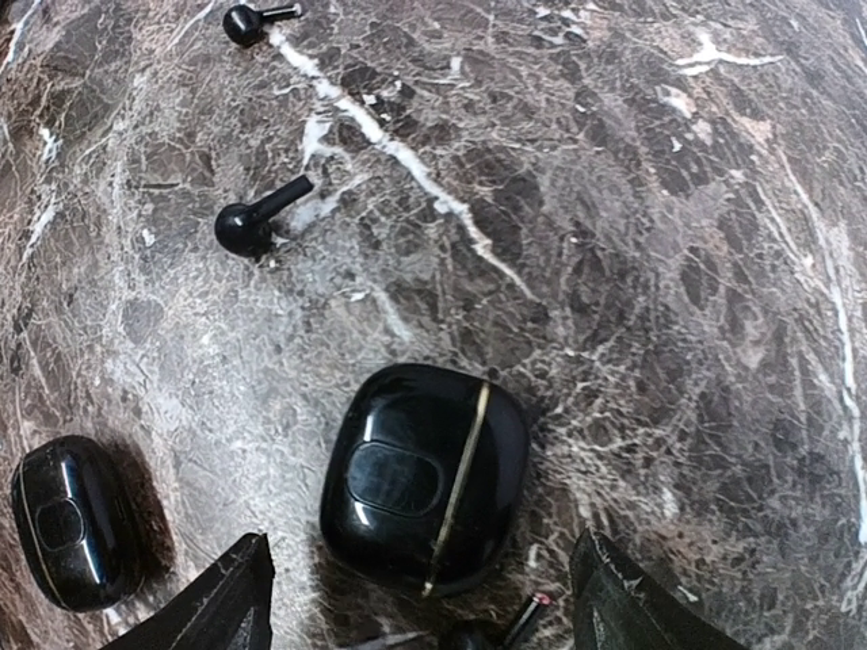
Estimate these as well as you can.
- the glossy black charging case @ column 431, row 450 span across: 42 mm
